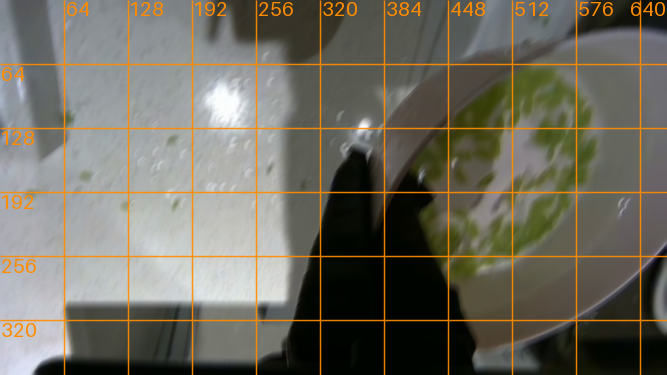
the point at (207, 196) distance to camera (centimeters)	30.5
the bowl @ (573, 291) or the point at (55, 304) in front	bowl @ (573, 291)
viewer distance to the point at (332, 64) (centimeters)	27.9
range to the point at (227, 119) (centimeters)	27.8
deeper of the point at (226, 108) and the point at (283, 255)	point at (283, 255)
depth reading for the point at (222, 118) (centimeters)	27.6
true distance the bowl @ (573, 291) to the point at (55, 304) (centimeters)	41.4
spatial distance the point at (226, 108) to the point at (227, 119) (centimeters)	0.9
